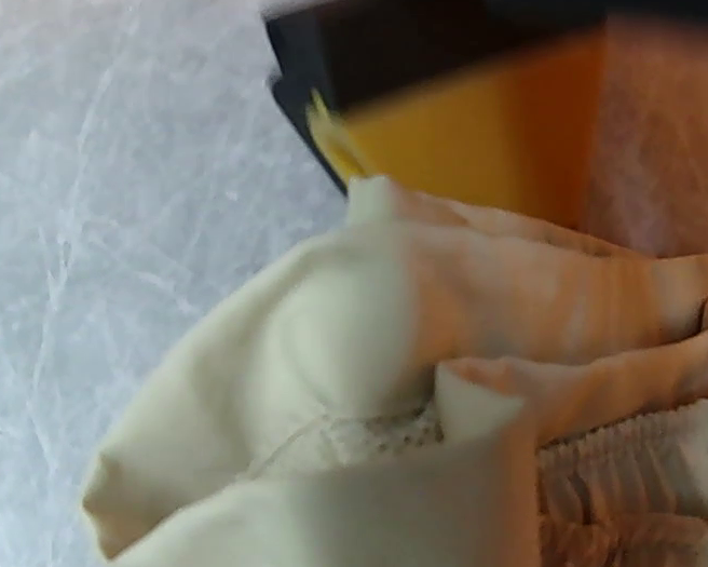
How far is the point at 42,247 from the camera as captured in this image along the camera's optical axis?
0.14 metres

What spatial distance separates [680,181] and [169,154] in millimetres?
128

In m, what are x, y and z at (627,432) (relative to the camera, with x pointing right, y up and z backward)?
(0.050, -0.028, -0.126)

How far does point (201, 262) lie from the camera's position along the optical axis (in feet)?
0.47

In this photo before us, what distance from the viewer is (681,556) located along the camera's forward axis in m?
0.12

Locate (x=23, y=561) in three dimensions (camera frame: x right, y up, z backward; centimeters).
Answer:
(-6.7, -5.5, -12.4)

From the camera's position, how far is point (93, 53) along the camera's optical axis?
0.14m

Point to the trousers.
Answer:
(349, 528)

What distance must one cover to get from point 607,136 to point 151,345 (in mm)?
119

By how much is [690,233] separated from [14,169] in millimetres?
162

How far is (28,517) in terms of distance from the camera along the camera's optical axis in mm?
126

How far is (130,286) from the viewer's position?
139 millimetres

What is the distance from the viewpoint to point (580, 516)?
12.2 centimetres

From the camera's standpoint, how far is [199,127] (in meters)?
0.15

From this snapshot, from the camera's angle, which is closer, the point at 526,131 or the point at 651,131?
the point at 526,131

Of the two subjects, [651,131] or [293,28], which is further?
[651,131]
